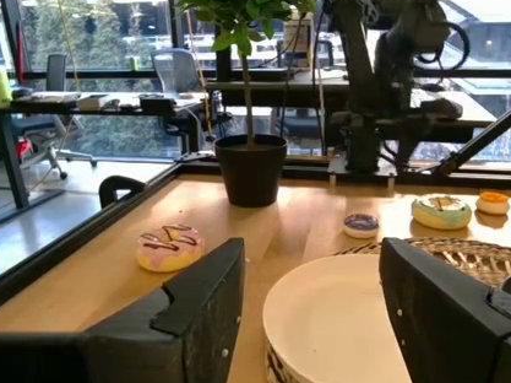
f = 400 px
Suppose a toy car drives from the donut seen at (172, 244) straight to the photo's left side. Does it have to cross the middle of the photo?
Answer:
No.
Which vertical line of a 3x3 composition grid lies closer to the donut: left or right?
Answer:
Left.
